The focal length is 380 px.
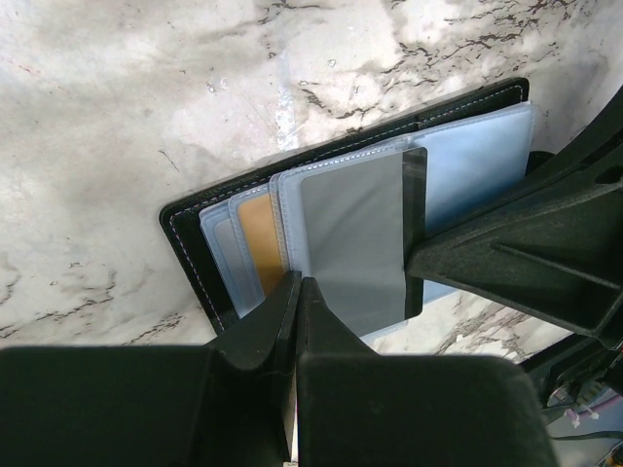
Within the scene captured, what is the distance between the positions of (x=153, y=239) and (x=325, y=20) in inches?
3.59

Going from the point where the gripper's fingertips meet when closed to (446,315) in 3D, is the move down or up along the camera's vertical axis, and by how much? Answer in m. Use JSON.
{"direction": "down", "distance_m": 0.028}

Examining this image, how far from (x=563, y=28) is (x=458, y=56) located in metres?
0.058

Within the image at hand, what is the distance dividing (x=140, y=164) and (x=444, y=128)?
0.112 meters

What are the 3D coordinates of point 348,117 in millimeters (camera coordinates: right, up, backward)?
(12, 44, -139)

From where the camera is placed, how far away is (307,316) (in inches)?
3.85

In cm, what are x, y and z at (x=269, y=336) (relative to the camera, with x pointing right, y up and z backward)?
(-1.0, -2.2, -8.5)

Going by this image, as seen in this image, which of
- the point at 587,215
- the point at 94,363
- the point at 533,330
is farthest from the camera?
the point at 533,330

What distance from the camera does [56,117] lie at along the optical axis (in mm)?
102

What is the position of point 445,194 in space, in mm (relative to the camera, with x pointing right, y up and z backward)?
(56, 19, -163)

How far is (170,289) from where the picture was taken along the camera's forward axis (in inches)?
5.58

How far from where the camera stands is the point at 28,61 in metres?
0.094

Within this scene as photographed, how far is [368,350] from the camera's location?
0.078 m

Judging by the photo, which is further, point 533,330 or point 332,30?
point 533,330

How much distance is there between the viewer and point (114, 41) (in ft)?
0.326

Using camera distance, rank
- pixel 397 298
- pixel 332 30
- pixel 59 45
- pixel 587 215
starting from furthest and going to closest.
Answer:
pixel 397 298 → pixel 587 215 → pixel 332 30 → pixel 59 45

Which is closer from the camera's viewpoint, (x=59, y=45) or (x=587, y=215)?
(x=59, y=45)

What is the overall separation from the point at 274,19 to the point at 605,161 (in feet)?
0.420

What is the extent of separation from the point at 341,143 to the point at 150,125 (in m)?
0.066

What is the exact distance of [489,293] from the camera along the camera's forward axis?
0.165 metres

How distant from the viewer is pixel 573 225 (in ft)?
0.491

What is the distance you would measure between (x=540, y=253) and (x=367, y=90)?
0.319ft

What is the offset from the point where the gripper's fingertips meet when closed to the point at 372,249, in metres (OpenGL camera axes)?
(0.031, 0.014, -0.012)

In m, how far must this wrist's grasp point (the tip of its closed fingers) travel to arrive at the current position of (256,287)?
0.016

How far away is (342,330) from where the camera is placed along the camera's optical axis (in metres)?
0.090

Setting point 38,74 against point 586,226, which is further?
point 586,226

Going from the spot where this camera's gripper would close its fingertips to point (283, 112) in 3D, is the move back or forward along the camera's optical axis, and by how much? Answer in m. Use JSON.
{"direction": "back", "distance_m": 0.021}
